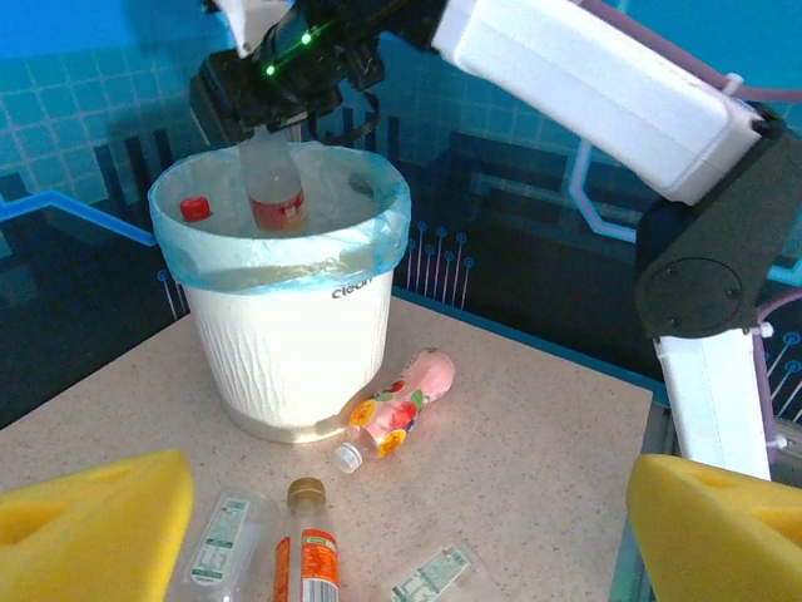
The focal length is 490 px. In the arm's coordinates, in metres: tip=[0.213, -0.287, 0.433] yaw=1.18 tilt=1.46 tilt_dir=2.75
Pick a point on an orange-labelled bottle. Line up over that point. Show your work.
Orange-labelled bottle: at (311, 552)
Where the gripper would land: below the image
Error right in the image ≈ -0.068 m
Error up in the image ≈ 0.180 m
Image right, in the arm's axes = (cos(yaw), sin(yaw)) = (cos(1.18), sin(1.18)) = (0.381, 0.925)
Image up, in the arm's axes = (-sin(yaw), cos(yaw)) = (-0.925, 0.381)
Move = error right * image right + error up * image up = -0.068 * (0.381, 0.925) + 0.180 * (-0.925, 0.381) = (-0.192, 0.006) m
Goal = tip + move = (0.213, -0.287) + (-0.192, 0.006) = (0.021, -0.281) m
Distance to move = sqrt((-0.192)^2 + 0.006^2) = 0.192 m
Lined up before the move (within 0.02 m)? 0.192 >= 0.02, so no
